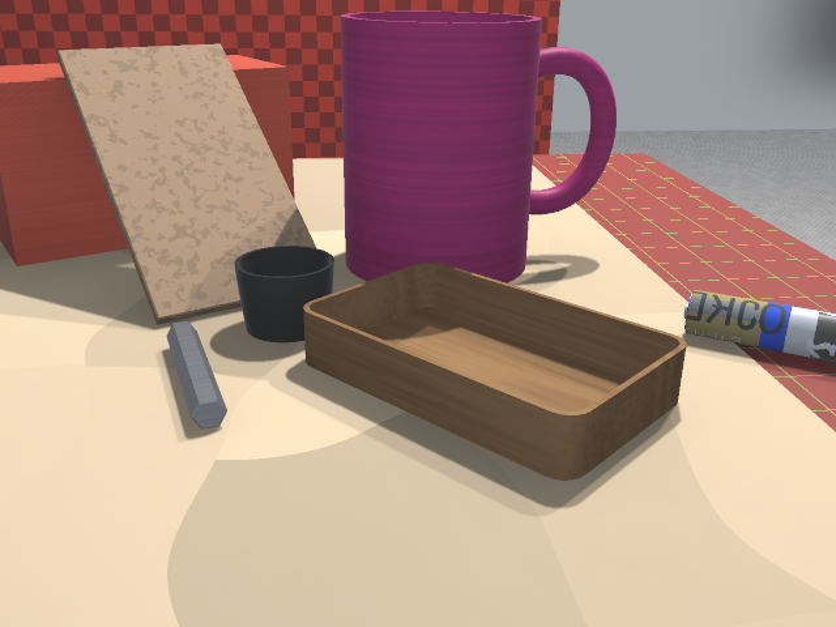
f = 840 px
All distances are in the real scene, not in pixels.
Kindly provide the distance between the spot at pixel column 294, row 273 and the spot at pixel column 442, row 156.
6.3 cm.
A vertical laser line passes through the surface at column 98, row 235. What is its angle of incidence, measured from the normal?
90 degrees.
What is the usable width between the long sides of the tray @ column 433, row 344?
5.6 cm.
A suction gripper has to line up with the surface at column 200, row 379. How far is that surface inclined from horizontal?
0 degrees.
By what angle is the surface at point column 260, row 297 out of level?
85 degrees.
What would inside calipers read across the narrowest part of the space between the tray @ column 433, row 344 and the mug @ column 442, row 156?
1.6 cm.
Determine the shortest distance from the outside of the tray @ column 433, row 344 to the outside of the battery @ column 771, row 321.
3.5 cm.
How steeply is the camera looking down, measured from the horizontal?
23 degrees.
